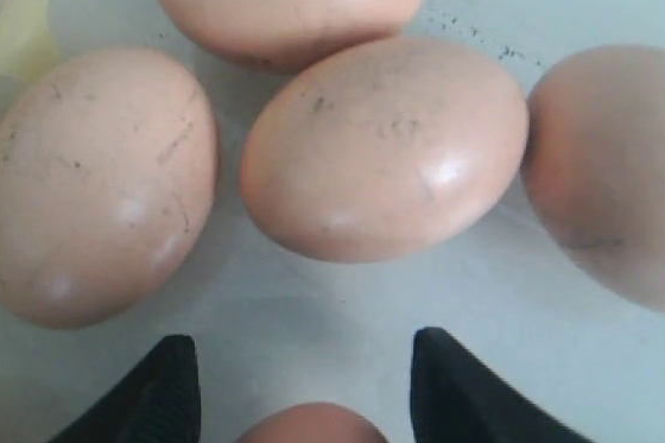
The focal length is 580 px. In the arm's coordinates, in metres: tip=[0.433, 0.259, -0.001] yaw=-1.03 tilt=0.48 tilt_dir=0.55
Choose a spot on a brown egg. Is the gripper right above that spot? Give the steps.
Brown egg: at (386, 149)
Spot straight below the gripper: (303, 375)
Gap right in the picture ≈ 0.012 m
Gap up in the picture ≈ 0.042 m
Picture right, in the arm's axes = (cos(yaw), sin(yaw)) = (cos(-1.03), sin(-1.03)) = (0.515, -0.857)
Picture up, in the arm's axes = (-sin(yaw), cos(yaw)) = (0.857, 0.515)
Move = gap right × picture right + gap up × picture up = 0.012 × (0.515, -0.857) + 0.042 × (0.857, 0.515) = (0.042, 0.011) m
Goal = tip + move = (0.433, 0.259) + (0.042, 0.011) = (0.475, 0.270) m
Length of the move = √(0.042² + 0.011²) = 0.043 m
Lined up (within 0.02 m)? 0.043 ≥ 0.02, so no
